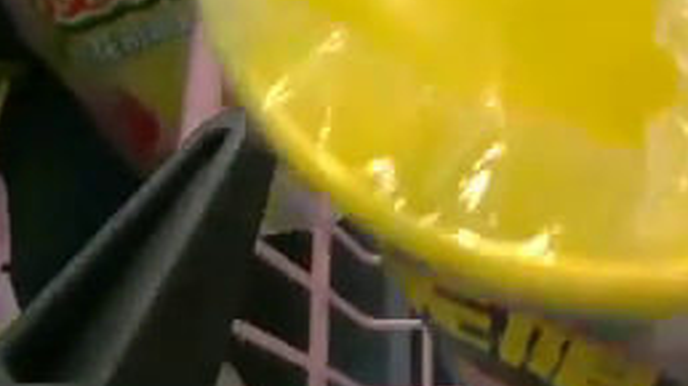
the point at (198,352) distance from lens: 10.1 centimetres
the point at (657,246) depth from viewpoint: 5.8 centimetres
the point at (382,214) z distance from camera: 6.4 centimetres
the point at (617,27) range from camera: 6.3 centimetres
